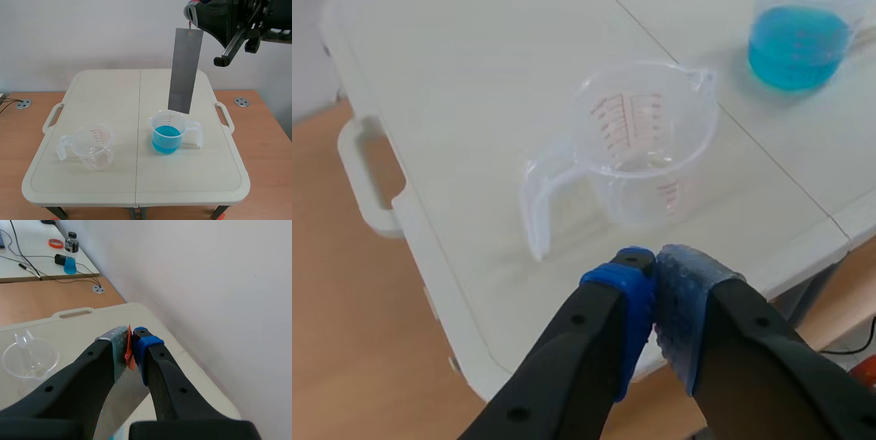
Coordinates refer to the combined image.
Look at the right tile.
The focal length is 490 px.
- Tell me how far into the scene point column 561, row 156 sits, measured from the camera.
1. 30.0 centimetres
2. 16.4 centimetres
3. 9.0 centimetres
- 1.
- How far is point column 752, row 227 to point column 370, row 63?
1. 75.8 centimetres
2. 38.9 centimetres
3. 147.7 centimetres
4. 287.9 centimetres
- 2.
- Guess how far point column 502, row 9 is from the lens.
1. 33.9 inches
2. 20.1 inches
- 2.
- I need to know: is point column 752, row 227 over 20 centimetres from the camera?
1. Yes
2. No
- 1.
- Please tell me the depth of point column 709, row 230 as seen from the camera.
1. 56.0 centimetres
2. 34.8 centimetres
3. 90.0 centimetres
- 2.
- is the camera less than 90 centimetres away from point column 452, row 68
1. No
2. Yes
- 2.
